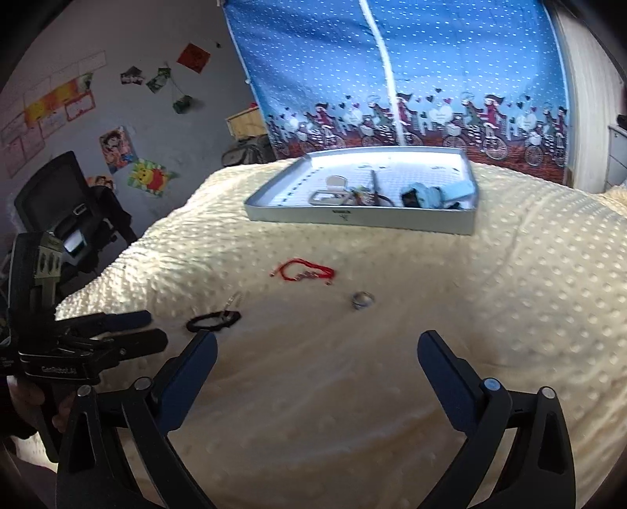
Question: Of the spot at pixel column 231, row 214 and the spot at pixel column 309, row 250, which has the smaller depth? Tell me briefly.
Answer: That would be the spot at pixel column 309, row 250.

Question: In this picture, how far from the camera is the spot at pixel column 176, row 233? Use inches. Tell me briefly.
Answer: The spot at pixel column 176, row 233 sits about 14.8 in away.

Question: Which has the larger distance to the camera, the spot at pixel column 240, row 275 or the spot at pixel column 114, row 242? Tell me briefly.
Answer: The spot at pixel column 114, row 242 is further.

